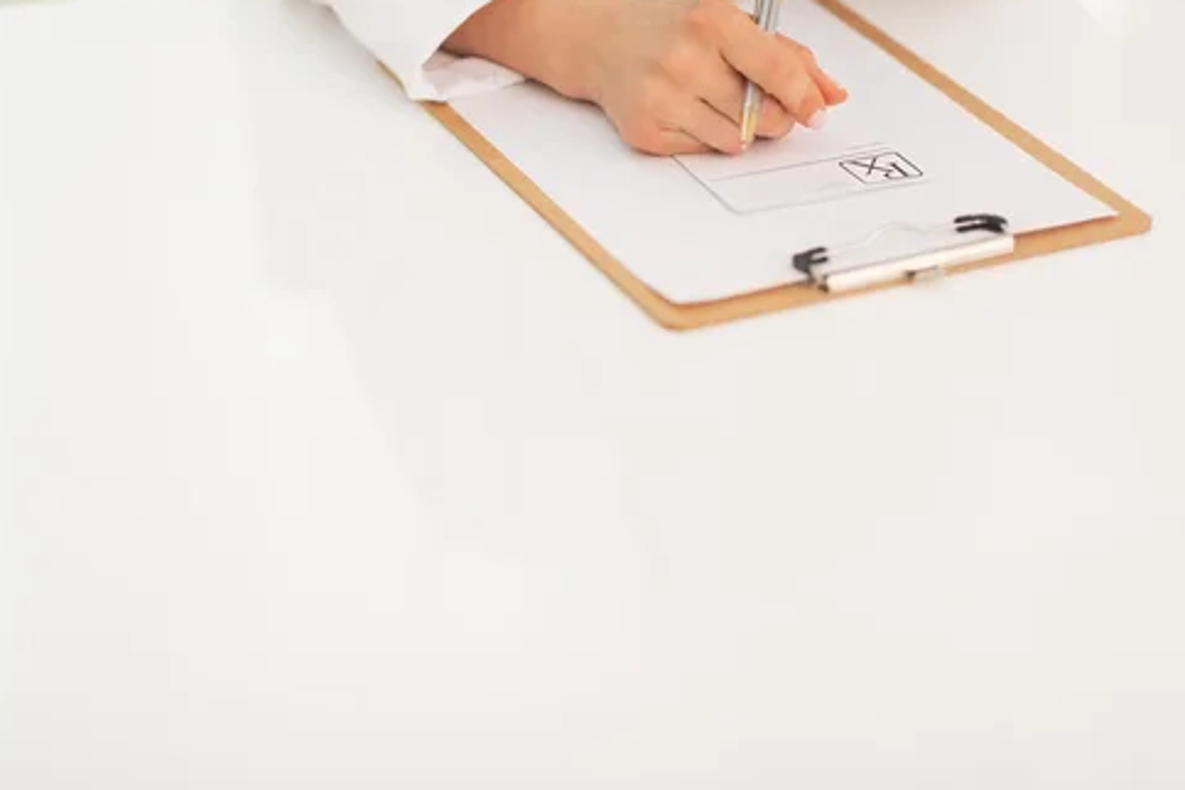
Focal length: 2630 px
Input: How far into the scene is the pen near (771,25), counting from the camera?
1) 2273 mm
2) 692 mm
3) 1255 mm
Output: 3)
Input: Quick check: how far is the white paper on clipboard near (769,222) from the pen near (771,25)?
1) 123 mm
2) 188 mm
3) 80 mm
Output: 1)
Input: Let me know the length of the metal clip on clipboard near (906,253).
1) 45 mm
2) 93 mm
3) 21 mm
4) 10 mm
Output: 2)
Input: Give me the longest visible dimension of the white paper on clipboard near (769,222).
1) 299 mm
2) 185 mm
3) 485 mm
Output: 1)
